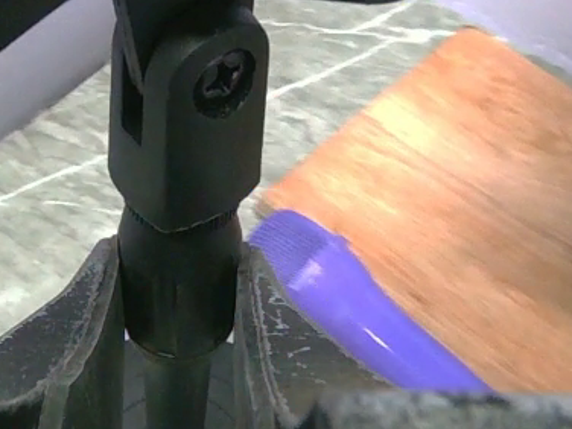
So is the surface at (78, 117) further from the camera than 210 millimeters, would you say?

Yes.

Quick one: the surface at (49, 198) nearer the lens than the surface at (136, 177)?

No.

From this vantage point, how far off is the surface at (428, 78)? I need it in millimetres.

422 millimeters.

